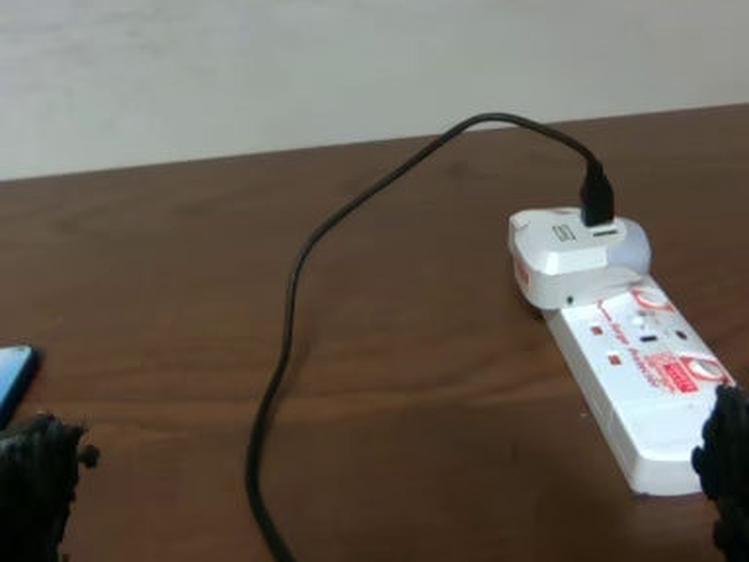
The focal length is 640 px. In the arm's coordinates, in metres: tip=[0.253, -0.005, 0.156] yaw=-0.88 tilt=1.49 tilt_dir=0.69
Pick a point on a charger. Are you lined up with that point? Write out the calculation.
Charger: pixel (287, 332)
Spot straight below the gripper: below the image
Gap right in the image ≈ -0.060 m
Gap up in the image ≈ 0.219 m
Image right, in the arm's axes = (cos(yaw), sin(yaw)) = (cos(-0.88), sin(-0.88)) = (0.637, -0.771)
Image up, in the arm's axes = (-sin(yaw), cos(yaw)) = (0.771, 0.637)
Move = gap right × image right + gap up × image up = -0.060 × (0.637, -0.771) + 0.219 × (0.771, 0.637) = (0.131, 0.186) m
Target = tip + move = (0.253, -0.005) + (0.131, 0.186) = (0.384, 0.181) m
Length of the move = √(0.131² + 0.186²) = 0.228 m
Lined up (within 0.02 m)? 0.228 ≥ 0.02, so no
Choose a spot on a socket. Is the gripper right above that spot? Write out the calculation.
Socket: pixel (636, 373)
Spot straight below the gripper: below the image
Gap right in the image ≈ 0.112 m
Gap up in the image ≈ 0.157 m
Image right, in the arm's axes = (cos(yaw), sin(yaw)) = (cos(-0.88), sin(-0.88)) = (0.637, -0.771)
Image up, in the arm's axes = (-sin(yaw), cos(yaw)) = (0.771, 0.637)
Move = gap right × image right + gap up × image up = 0.112 × (0.637, -0.771) + 0.157 × (0.771, 0.637) = (0.192, 0.014) m
Target = tip + move = (0.253, -0.005) + (0.192, 0.014) = (0.445, 0.009) m
Length of the move = √(0.192² + 0.014²) = 0.193 m
Lined up (within 0.02 m)? 0.193 ≥ 0.02, so no
